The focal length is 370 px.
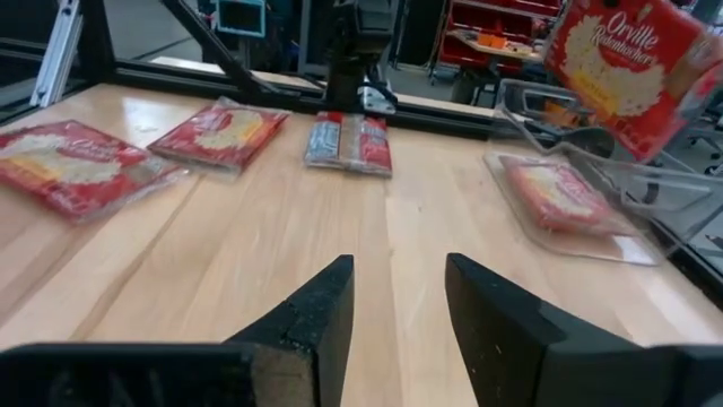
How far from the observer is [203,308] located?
0.238 m

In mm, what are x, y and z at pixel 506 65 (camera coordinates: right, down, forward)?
(1094, -1073, 2787)

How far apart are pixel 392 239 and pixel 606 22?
0.911 ft

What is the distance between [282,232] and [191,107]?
29.8 centimetres

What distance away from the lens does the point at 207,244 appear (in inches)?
11.28

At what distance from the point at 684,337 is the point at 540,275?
111mm

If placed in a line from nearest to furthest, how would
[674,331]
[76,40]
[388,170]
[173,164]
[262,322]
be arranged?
[262,322]
[674,331]
[173,164]
[388,170]
[76,40]

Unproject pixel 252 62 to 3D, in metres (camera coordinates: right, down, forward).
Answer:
(-0.758, -0.969, 2.481)

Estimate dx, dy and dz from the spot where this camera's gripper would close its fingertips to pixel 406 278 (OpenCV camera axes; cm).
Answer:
(2.3, 4.0, 18.2)

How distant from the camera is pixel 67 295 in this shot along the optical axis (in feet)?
0.749

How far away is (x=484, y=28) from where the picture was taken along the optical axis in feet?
10.731

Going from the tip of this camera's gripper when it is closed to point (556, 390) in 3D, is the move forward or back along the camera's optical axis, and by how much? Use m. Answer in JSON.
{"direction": "back", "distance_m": 0.054}

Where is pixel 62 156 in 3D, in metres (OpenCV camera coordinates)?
(-0.273, -0.044, 0.328)

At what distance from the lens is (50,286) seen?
0.760 feet

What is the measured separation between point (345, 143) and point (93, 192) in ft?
0.860

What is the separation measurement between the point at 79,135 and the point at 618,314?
0.526 meters

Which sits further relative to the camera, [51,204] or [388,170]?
[388,170]

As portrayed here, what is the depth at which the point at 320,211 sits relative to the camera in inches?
13.65

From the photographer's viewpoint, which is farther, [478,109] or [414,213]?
[478,109]

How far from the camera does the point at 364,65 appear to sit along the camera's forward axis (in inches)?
20.77

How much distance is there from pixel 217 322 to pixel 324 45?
420 mm

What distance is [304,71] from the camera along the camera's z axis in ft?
8.438

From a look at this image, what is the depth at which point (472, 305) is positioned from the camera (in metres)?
0.085

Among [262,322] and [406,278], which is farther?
[406,278]

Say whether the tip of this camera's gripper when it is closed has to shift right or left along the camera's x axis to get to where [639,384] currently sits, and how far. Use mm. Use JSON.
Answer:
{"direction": "right", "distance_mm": 20}

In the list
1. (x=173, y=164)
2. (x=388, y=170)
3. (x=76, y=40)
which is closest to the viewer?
(x=173, y=164)

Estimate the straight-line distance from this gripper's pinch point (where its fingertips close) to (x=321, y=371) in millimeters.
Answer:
51
